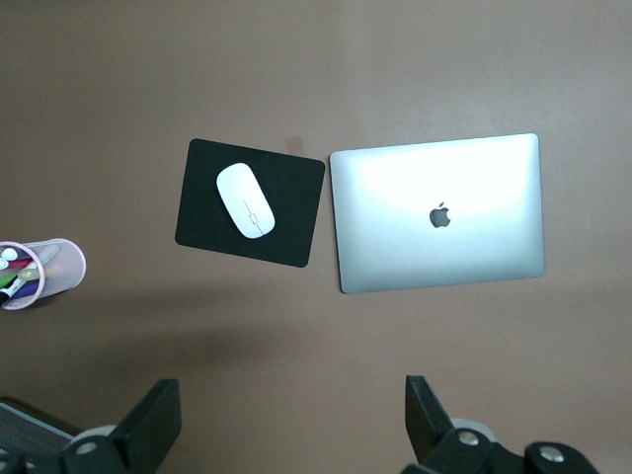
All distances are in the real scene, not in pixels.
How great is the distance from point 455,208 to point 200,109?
0.404m

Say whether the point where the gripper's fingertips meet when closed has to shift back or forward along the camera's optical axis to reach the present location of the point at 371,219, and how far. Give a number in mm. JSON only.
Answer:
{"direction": "forward", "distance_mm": 401}

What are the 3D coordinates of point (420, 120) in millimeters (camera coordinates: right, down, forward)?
(148, -176, 558)

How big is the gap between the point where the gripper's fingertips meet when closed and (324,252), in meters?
0.416

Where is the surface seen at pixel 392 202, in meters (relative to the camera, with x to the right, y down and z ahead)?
(0.108, -0.056, 0.562)

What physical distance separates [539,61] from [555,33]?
4.4cm

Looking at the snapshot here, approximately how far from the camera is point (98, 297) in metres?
0.593

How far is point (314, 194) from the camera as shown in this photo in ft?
1.870

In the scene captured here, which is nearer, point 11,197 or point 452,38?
point 452,38

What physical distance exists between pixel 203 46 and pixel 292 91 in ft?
0.479

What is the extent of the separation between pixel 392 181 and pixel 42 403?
0.654m

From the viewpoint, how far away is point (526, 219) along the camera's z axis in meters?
0.560

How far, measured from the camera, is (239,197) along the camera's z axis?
55.1 cm

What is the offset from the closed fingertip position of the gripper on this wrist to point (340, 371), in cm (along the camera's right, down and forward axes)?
(4.3, 14.0, 42.7)

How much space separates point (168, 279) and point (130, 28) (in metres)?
0.377

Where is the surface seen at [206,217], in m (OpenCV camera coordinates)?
(-0.169, -0.035, 0.577)

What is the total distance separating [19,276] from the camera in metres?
0.486

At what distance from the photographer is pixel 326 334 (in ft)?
1.928

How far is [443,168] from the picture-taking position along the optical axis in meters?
0.557

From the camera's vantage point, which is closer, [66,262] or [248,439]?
[66,262]

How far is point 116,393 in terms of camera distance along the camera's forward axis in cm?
60.5

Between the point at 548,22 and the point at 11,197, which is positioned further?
the point at 11,197

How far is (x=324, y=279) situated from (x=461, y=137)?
0.291m

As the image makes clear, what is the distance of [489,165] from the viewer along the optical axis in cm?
55.5

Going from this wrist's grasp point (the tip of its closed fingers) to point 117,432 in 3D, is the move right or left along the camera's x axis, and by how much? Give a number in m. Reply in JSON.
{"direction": "left", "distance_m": 0.051}
